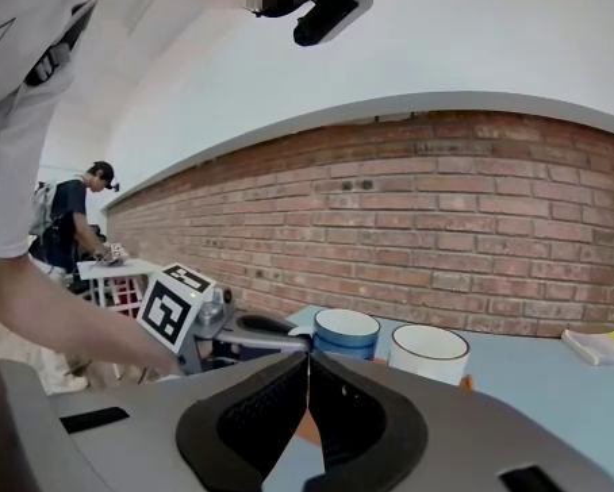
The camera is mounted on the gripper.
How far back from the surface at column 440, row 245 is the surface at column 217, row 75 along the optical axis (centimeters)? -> 32.7 cm.
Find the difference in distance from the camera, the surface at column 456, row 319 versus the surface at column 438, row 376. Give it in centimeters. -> 37.0 cm.
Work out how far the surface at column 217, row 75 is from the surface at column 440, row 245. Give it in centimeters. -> 129.9 cm.
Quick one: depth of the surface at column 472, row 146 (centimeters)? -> 47.9 cm.
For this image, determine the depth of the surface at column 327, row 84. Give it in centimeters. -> 56.2 cm.
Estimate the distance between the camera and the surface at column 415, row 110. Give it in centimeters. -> 51.3 cm.
